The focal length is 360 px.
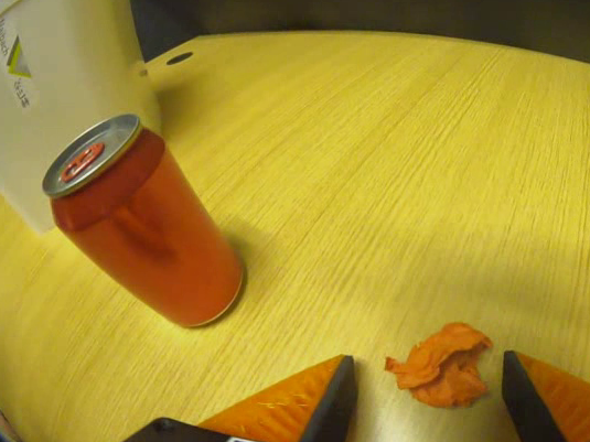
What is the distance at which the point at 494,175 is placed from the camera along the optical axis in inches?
7.58

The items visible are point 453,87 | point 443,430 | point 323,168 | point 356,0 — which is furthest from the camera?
point 356,0

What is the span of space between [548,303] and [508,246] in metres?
0.04

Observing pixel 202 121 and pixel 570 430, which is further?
pixel 202 121

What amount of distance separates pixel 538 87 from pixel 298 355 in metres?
0.33

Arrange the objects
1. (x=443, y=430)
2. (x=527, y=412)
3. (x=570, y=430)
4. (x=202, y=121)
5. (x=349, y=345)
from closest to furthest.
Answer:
(x=570, y=430) → (x=527, y=412) → (x=443, y=430) → (x=349, y=345) → (x=202, y=121)

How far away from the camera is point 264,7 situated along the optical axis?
0.48m

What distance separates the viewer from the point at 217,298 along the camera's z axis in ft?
0.56

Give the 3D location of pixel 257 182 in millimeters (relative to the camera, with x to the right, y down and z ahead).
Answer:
(-28, -30, 248)

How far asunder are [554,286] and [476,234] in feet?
0.17

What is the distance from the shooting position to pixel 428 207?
0.625ft

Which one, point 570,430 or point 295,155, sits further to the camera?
point 295,155

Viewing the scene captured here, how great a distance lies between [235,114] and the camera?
13.16 inches

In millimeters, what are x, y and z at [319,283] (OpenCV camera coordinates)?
(11, 36, 177)

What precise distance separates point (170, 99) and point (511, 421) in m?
0.49

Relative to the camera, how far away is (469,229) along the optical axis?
172 millimetres

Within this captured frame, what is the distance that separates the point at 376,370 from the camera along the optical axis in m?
0.14

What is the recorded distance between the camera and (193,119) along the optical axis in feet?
1.16

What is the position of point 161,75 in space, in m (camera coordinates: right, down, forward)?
(-0.252, -0.263, 0.523)

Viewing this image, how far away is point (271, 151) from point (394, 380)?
0.664ft

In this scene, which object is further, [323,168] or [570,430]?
[323,168]

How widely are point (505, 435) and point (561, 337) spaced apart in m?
0.06

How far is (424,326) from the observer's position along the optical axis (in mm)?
144
